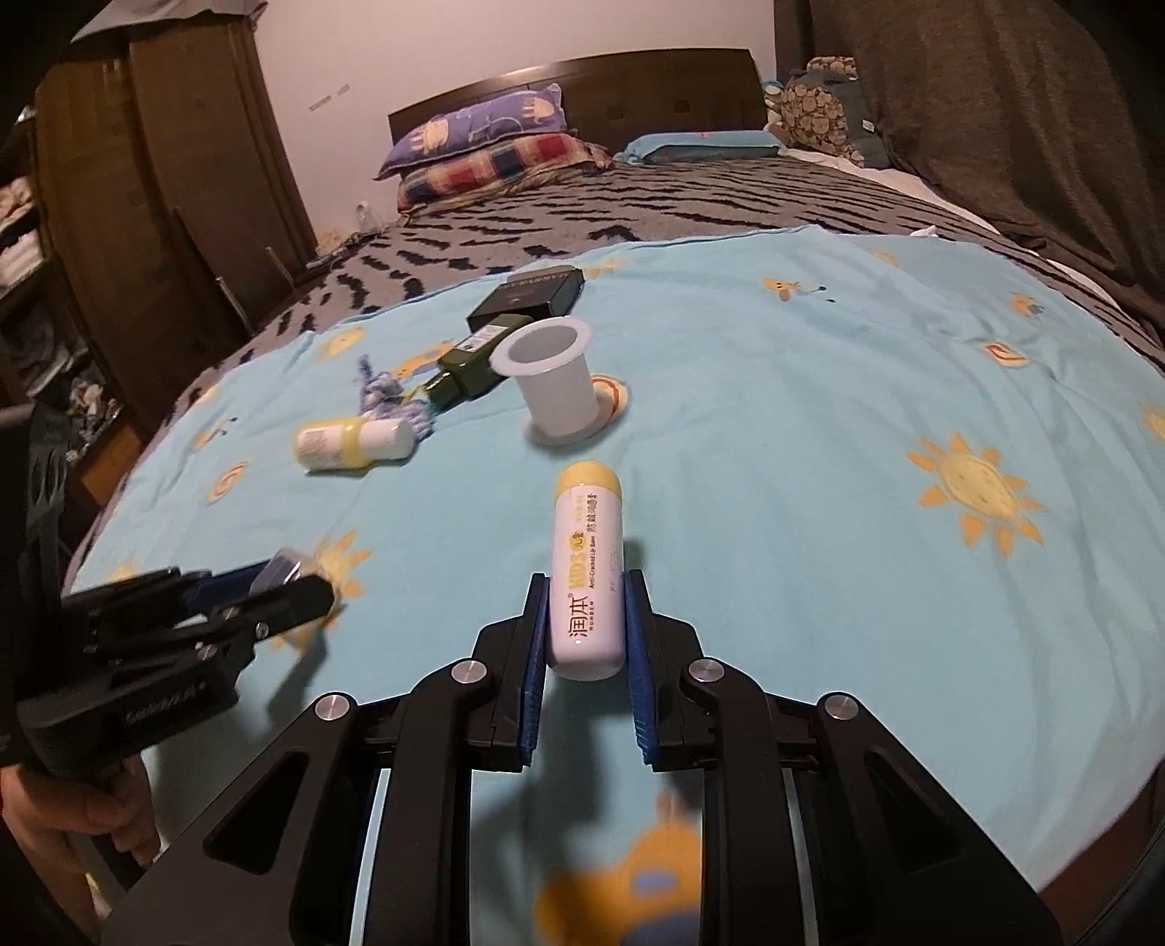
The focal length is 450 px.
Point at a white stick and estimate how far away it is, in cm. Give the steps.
Position in the image: (588, 575)
Opposite edges: (552, 572), (624, 571)
Size in the image = sqrt((624 - 552)^2 + (572 - 571)^2) = 72 px
True size: about 1.9 cm
Depth = focal length * true size / size in the image = 450 * 1.9 / 72 = 11.9 cm
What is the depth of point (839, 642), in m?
0.107
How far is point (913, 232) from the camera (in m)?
0.423
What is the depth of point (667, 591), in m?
0.138
